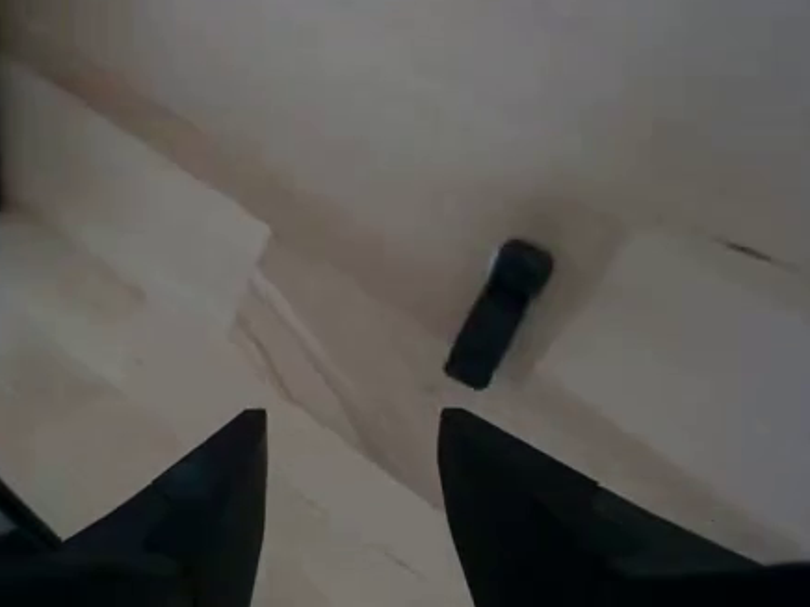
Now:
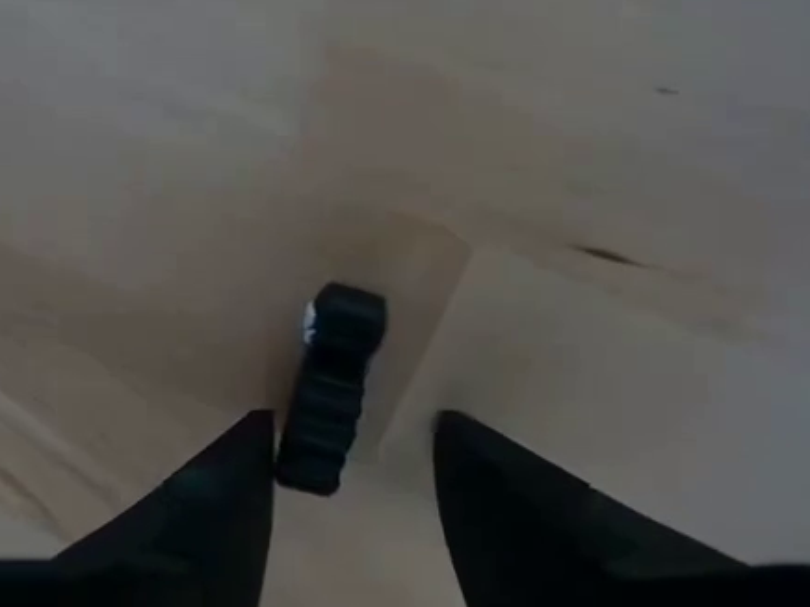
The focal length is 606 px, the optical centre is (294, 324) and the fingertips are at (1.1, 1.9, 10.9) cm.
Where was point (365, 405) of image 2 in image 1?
[520, 330]
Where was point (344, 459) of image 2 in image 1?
[497, 365]
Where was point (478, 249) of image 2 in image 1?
[635, 230]
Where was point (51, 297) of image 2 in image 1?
[318, 224]
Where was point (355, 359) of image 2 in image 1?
[520, 295]
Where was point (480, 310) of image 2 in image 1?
[629, 277]
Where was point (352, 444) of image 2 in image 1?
[504, 355]
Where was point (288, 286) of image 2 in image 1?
[486, 238]
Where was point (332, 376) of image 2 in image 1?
[502, 301]
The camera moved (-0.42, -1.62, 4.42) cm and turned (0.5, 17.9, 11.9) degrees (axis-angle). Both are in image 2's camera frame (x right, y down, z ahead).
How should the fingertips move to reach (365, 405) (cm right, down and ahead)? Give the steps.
In image 1: (520, 330)
Lens distortion: small
Without the rotation = (520, 330) rotated by (-0.5, -17.9, -11.9) degrees = (319, 310)
Shift in y = 310 - 405 = -95 px
Pixels from centre = 310 - 324 = -14 px
Depth = (focal length * move down - pixels from centre * move ahead) / shift = (606 * (-1.62) - (-14) * 4.42) / (-95) = (-981.72 - (-61.88)) / (-95) = -919.84 / (-95) = 9.7 cm
Right of the camera = (x - centre x) * depth / focal length = (365 - 294) * 9.7 / 606 = 1.1 cm
Down from the camera = (y - centre y) * depth / focal length = (405 - 324) * 9.7 / 606 = 1.3 cm
From the fingertips = (right, down, depth) - fingertips = (1.1, 1.3, 9.7) - (1.1, 1.9, 10.9) = (0.0, -0.6, -1.2) cm
Would the fingertips close on that exact spot? yes
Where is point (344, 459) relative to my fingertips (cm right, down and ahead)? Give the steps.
In image 1: (497, 365)
Lens distortion: small
Without the rotation = (497, 365) rotated by (-0.5, -17.9, -11.9) degrees = (306, 347)
Shift in y = 347 - 459 = -112 px
Pixels from centre = 347 - 324 = 23 px
Depth = (focal length * move down - pixels from centre * move ahead) / shift = (606 * (-1.62) - 23 * 4.42) / (-112) = (-981.72 - 101.66) / (-112) = -1083.38 / (-112) = 9.7 cm
Right of the camera = (x - centre x) * depth / focal length = (344 - 294) * 9.7 / 606 = 0.8 cm
Down from the camera = (y - centre y) * depth / focal length = (459 - 324) * 9.7 / 606 = 2.2 cm
From the fingertips = (right, down, depth) - fingertips = (0.8, 2.2, 9.7) - (1.1, 1.9, 10.9) = (-0.3, 0.3, -1.2) cm
Would the fingertips close on that exact spot? yes
